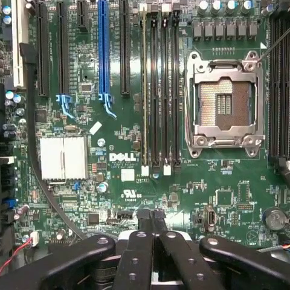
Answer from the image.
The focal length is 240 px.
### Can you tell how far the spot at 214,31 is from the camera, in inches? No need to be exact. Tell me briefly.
The distance between the lens and the spot at 214,31 is 9 in.

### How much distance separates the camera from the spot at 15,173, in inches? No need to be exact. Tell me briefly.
The z-distance from the camera to the spot at 15,173 is 9 in.

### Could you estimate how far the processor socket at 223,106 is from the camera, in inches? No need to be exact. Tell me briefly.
The processor socket at 223,106 lies at roughly 9 in from the camera.

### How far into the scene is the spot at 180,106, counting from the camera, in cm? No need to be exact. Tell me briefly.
From the viewpoint of this photo, the spot at 180,106 is 24 cm away.

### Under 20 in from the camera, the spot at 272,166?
Yes

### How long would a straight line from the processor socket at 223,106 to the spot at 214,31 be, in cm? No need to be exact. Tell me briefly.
The estimated distance from the spot at 214,31 to the processor socket at 223,106 is 7 cm.

